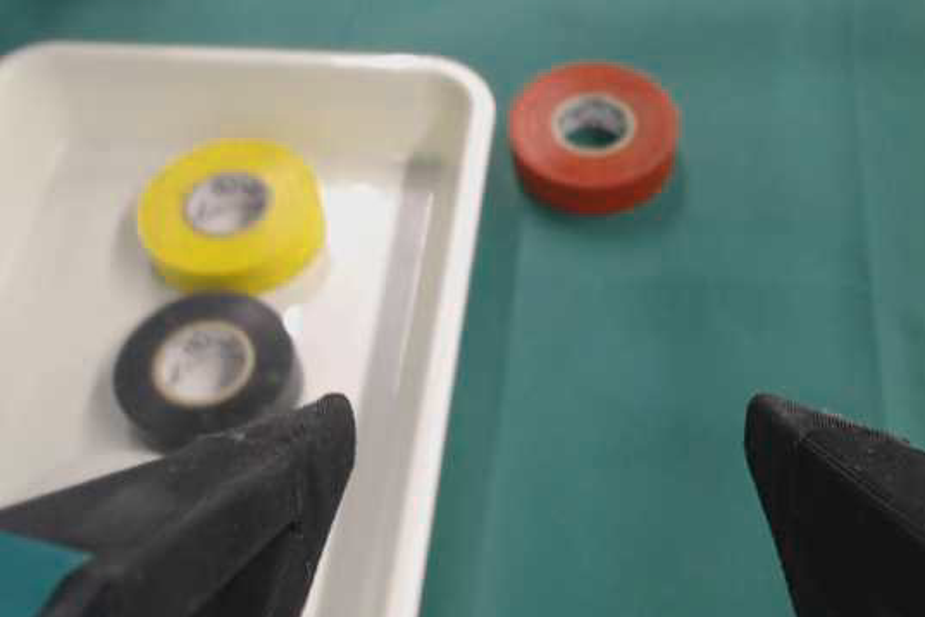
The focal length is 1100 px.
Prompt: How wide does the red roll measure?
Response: 7.2 cm

